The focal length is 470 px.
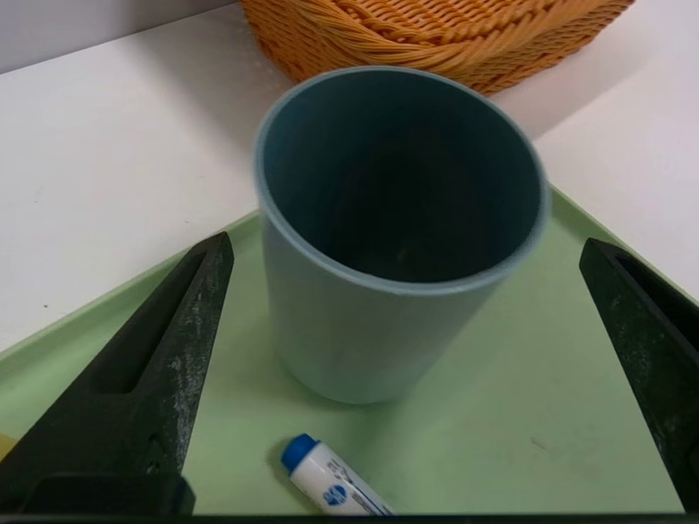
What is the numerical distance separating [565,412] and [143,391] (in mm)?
176

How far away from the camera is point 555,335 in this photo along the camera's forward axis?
0.21m

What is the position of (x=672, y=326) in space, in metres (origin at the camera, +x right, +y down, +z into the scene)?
(0.061, 0.012, 0.085)

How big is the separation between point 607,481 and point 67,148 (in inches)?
11.58

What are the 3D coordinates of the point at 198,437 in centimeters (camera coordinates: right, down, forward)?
(-5.6, 6.5, 17.5)

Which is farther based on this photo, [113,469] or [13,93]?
[13,93]

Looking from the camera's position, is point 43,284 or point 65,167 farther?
point 65,167

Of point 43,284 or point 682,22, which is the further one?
point 682,22

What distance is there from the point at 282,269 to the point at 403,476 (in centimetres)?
10.4

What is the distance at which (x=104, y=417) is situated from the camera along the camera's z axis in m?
0.07

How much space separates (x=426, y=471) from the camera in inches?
6.91

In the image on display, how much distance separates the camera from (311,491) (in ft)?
0.52

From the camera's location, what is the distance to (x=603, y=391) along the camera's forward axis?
200 mm

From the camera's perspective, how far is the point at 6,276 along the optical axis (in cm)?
20.5

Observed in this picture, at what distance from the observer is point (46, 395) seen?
17.8 cm

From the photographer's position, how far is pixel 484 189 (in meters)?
0.14

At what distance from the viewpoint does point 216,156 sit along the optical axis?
0.25 m

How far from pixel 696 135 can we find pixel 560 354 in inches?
8.38

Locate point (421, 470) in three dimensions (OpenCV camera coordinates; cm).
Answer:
(2.8, 7.9, 17.6)

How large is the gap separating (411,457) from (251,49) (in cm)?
25.8

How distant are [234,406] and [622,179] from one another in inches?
9.92

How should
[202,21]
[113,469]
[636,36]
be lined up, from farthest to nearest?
[636,36] → [202,21] → [113,469]

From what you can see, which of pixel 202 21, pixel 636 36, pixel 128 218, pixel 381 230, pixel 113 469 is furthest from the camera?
pixel 636 36
